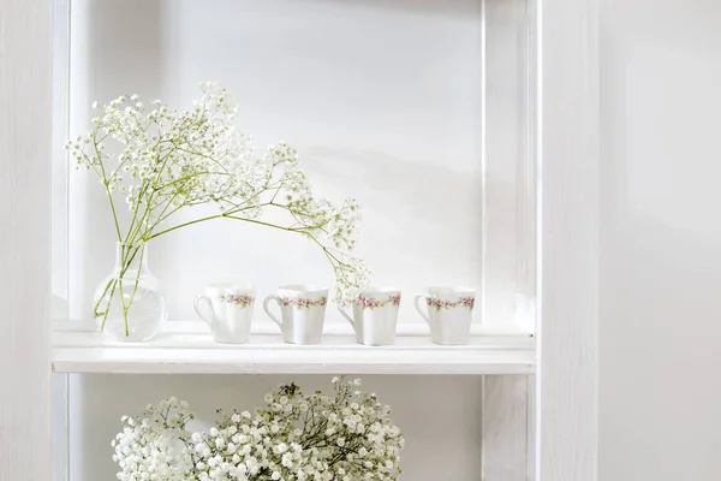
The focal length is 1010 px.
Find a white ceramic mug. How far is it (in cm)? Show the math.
Location: (299, 313)
Opposite edges: (291, 285), (309, 343)
Apparent span = sqrt((309 - 291)^2 + (343 - 285)^2) = 61 px
True span ≈ 6.4 cm
Distance = focal length * true span / apparent span = 1010 * 6.4 / 61 = 106.0 cm
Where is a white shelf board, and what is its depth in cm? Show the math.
Location: (290, 357)
Opposite edges: (52, 354), (535, 354)
Apparent span = 535 - 52 = 483 px
True span ≈ 49.7 cm
Distance = focal length * true span / apparent span = 1010 * 49.7 / 483 = 103.9 cm
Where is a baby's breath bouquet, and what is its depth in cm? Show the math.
Location: (198, 177)
Opposite edges: (78, 165), (357, 220)
Apparent span = sqrt((357 - 78)^2 + (220 - 165)^2) = 284 px
True span ≈ 30.9 cm
Distance = focal length * true span / apparent span = 1010 * 30.9 / 284 = 109.9 cm
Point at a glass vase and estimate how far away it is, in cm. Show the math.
Location: (130, 297)
Opposite edges: (127, 340), (131, 244)
Apparent span = sqrt((131 - 127)^2 + (340 - 244)^2) = 96 px
True span ≈ 10.4 cm
Distance = focal length * true span / apparent span = 1010 * 10.4 / 96 = 109.4 cm
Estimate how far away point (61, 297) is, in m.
1.159
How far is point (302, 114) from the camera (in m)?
1.193
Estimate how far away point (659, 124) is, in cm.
122.7
